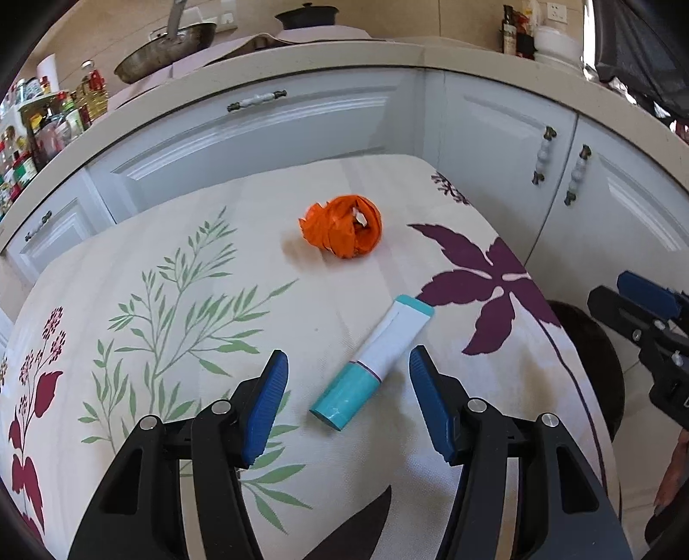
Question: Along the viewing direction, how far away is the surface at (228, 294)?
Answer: 6.8 inches

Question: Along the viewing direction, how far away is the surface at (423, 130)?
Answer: 24.0 inches

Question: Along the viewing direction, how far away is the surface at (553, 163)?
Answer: 12.8 inches

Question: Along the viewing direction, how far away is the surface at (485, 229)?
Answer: 7.9 inches

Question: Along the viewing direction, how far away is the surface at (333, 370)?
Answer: 5.2 inches

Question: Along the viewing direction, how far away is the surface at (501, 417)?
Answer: 2.6 inches

